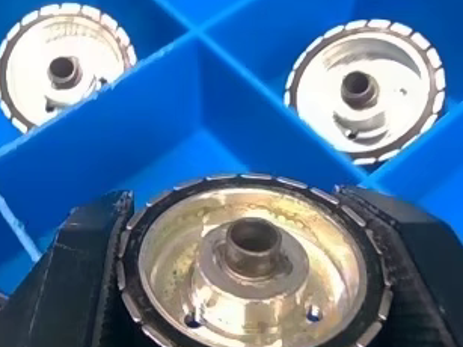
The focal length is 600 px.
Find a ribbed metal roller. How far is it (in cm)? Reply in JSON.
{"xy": [255, 290], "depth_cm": 7.3}
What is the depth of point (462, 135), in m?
0.14
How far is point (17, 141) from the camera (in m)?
0.13
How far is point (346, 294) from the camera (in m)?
0.07
